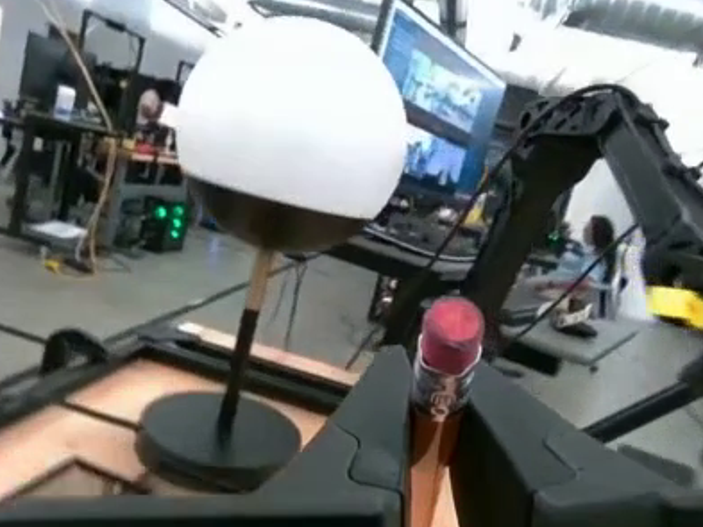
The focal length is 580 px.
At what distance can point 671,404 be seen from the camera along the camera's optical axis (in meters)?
0.63

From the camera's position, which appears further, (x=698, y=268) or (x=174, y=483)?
(x=174, y=483)

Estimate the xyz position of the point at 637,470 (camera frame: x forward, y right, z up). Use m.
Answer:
(0.061, 0.031, -0.022)

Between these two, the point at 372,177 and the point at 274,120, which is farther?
the point at 372,177

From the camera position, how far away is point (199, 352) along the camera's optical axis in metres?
0.74

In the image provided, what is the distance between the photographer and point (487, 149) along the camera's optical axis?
1844mm

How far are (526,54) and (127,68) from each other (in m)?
3.52

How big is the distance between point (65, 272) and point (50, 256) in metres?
0.33

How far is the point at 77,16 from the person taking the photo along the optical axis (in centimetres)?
519.4

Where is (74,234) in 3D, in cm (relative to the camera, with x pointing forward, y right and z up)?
(438.0, -208.1, 21.4)

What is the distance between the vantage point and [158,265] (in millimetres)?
4764

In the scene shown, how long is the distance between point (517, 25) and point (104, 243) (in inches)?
154.14

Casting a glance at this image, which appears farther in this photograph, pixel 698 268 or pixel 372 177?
pixel 372 177

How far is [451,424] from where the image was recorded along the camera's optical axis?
85 mm

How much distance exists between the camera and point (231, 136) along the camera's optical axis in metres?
0.44

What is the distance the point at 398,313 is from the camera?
4.140ft

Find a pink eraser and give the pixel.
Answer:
[453, 331]

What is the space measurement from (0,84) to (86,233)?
1909 millimetres
